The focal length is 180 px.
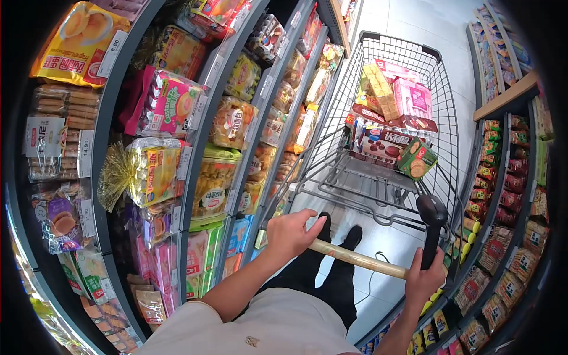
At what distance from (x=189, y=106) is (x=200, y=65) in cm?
19.6

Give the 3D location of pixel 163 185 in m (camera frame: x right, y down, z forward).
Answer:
(-0.313, -0.002, 0.400)

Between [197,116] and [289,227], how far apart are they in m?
0.38

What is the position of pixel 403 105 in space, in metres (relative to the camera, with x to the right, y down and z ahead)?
(0.454, -0.301, 0.529)

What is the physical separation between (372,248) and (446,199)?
84.8cm

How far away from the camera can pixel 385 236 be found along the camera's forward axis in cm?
108.2

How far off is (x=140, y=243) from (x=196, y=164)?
0.38 metres

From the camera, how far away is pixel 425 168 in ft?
1.62

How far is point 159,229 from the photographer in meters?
0.44

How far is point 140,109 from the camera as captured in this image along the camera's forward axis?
292 millimetres

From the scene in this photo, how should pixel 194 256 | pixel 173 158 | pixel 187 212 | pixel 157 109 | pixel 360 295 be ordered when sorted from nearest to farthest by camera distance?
pixel 157 109 → pixel 173 158 → pixel 187 212 → pixel 194 256 → pixel 360 295

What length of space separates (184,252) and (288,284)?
16.31 inches

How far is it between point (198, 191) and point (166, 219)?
16.3cm

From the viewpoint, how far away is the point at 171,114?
0.36 meters

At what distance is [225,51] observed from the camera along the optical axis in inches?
15.66

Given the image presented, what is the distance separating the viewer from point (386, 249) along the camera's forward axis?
1094 millimetres

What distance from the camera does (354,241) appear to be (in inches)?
46.16

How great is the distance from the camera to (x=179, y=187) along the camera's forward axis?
48.4 cm

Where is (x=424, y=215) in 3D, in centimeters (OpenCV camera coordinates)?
(28.2, 6.1, 27.9)

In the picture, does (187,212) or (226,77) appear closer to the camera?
(226,77)

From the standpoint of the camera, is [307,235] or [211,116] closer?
[307,235]

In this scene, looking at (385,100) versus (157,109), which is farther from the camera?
(385,100)

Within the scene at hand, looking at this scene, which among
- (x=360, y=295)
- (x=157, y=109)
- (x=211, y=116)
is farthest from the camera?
(x=360, y=295)
